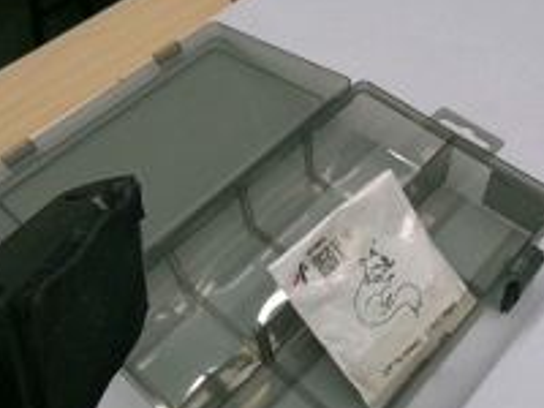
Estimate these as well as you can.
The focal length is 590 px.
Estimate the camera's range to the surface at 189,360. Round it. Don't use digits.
twenty-nine centimetres
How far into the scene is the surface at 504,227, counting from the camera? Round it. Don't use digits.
thirty-one centimetres
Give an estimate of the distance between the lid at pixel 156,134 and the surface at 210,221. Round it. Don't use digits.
nine centimetres
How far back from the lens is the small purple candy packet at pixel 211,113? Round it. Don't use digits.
not in the image
